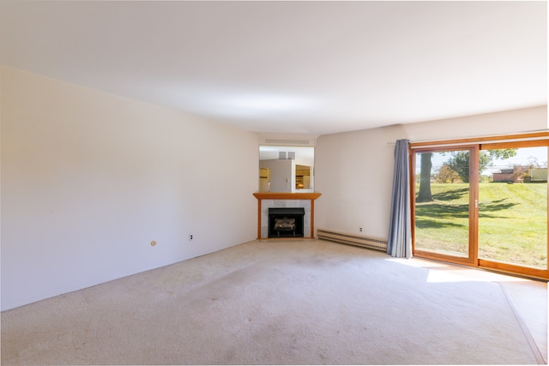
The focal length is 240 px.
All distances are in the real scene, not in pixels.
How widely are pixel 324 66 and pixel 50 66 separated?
8.43 ft

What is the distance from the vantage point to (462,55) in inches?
75.2

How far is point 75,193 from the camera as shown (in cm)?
266

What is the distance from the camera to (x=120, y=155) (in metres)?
3.04

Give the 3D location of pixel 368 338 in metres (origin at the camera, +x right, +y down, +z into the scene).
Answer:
(0.78, 1.28, 1.95)

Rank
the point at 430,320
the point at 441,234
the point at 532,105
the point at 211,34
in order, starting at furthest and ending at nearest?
1. the point at 441,234
2. the point at 532,105
3. the point at 430,320
4. the point at 211,34

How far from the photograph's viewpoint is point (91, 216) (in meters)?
2.78

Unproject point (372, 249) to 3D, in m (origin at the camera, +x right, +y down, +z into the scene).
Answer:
(1.85, 1.26, 4.42)

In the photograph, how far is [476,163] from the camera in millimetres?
3566

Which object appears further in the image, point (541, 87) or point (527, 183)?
point (527, 183)

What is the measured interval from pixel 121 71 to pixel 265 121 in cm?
221

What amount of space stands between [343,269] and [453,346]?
1640 mm

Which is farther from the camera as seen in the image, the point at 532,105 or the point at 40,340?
the point at 532,105

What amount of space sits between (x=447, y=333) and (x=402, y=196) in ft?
7.71

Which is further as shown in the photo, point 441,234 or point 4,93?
point 441,234

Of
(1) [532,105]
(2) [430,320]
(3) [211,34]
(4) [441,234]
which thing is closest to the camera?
(3) [211,34]

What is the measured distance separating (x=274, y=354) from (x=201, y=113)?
10.8 feet

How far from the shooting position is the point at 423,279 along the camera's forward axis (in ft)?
10.2

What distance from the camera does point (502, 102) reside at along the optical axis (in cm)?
294

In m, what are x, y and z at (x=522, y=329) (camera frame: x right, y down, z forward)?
(2.18, 1.29, 2.06)

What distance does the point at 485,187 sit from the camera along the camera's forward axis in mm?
3543

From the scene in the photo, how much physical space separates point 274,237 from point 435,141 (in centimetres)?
345

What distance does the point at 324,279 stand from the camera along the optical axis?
3.10m
